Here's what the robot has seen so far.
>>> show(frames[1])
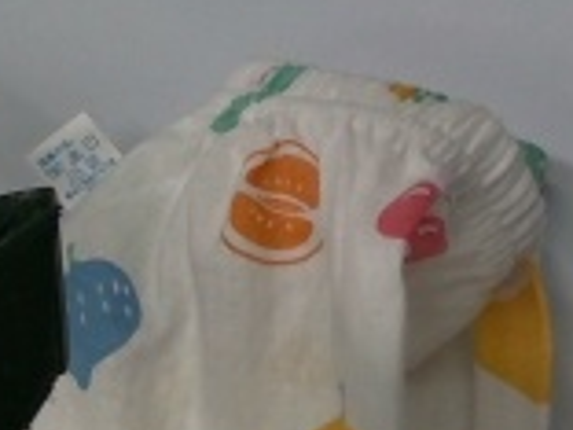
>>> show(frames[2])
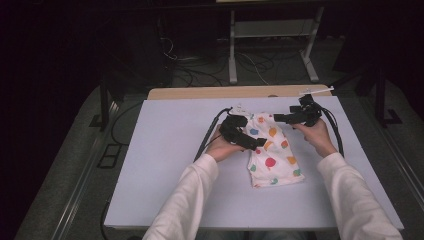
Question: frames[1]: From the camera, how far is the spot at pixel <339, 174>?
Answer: 156 millimeters

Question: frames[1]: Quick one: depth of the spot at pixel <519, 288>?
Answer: 166 millimeters

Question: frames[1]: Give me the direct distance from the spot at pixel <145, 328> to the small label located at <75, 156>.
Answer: 88 millimeters

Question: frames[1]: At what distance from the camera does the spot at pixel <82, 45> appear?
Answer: 294 millimeters

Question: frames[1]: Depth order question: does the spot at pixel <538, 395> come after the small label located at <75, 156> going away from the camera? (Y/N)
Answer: N

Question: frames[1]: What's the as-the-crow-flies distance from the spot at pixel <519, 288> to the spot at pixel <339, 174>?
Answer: 46 millimeters

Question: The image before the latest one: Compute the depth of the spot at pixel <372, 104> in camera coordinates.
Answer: 164 millimeters

